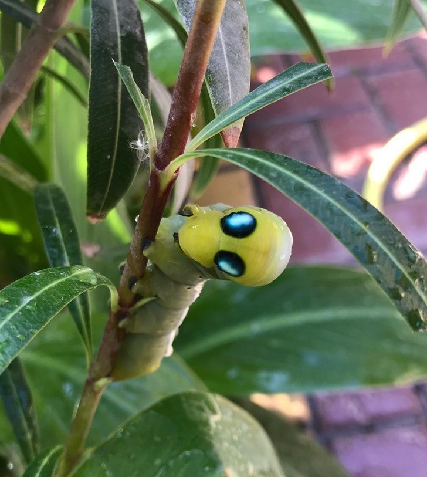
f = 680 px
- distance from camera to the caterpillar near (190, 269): 0.184 metres
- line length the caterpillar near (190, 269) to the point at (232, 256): 0.020 metres
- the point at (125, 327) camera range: 0.190 metres
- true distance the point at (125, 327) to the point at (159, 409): 0.028 metres
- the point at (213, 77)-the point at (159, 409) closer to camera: the point at (213, 77)
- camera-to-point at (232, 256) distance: 0.168 metres
